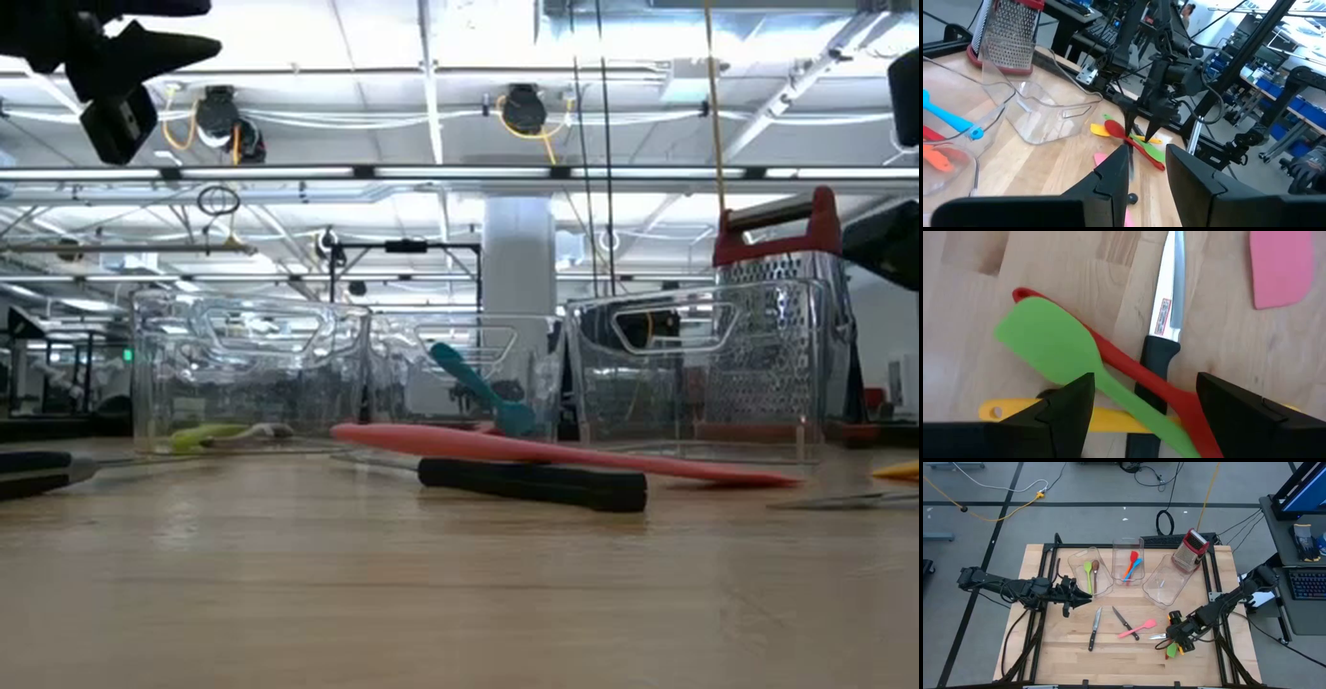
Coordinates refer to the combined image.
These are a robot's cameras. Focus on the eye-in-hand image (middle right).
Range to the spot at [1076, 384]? 3.4 inches.
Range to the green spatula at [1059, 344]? 4.8 inches.
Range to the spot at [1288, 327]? 5.4 inches.
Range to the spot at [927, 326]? 6.0 inches.
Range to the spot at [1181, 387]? 5.6 inches.
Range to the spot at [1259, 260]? 5.3 inches.
